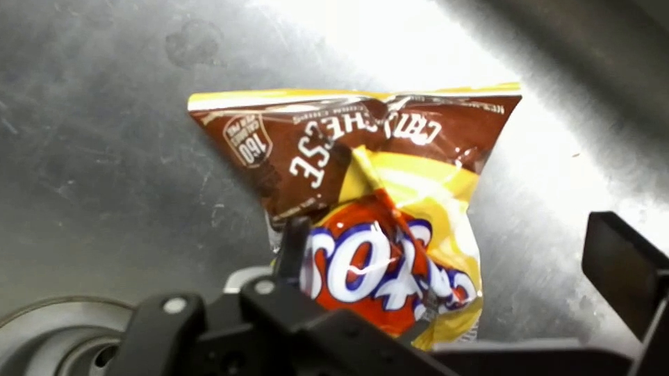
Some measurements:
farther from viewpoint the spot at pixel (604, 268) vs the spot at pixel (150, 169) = The spot at pixel (150, 169)
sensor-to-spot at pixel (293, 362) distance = 99 mm
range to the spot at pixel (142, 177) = 221 mm
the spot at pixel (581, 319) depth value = 233 mm
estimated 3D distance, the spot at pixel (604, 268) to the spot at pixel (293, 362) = 100 mm
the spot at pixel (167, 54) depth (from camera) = 216 mm
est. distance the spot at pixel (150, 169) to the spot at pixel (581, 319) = 205 mm
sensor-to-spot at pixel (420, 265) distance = 179 mm
